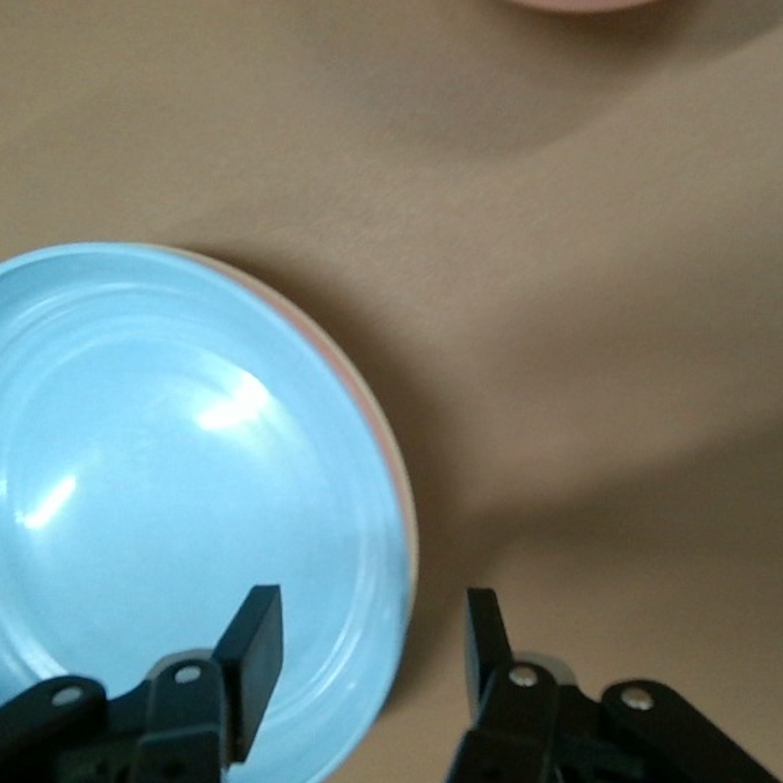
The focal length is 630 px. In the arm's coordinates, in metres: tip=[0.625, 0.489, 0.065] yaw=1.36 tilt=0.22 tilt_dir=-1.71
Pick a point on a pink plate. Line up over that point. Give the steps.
Pink plate: at (392, 472)
Going straight down, the gripper lands at: (403, 577)
Error right in the picture ≈ -0.003 m
Error up in the picture ≈ 0.033 m
Picture right, in the arm's axes = (cos(yaw), sin(yaw)) = (cos(1.36), sin(1.36)) = (0.209, 0.978)
Picture up, in the arm's axes = (-sin(yaw), cos(yaw)) = (-0.978, 0.209)
Move = error right * picture right + error up * picture up = -0.003 * (0.209, 0.978) + 0.033 * (-0.978, 0.209) = (-0.033, 0.004) m
Goal = tip + move = (0.625, 0.489) + (-0.033, 0.004) = (0.592, 0.493) m
Length of the move = sqrt((-0.033)^2 + 0.004^2) = 0.033 m
Lined up to begin with (within 0.02 m)? 0.033 >= 0.02, so no
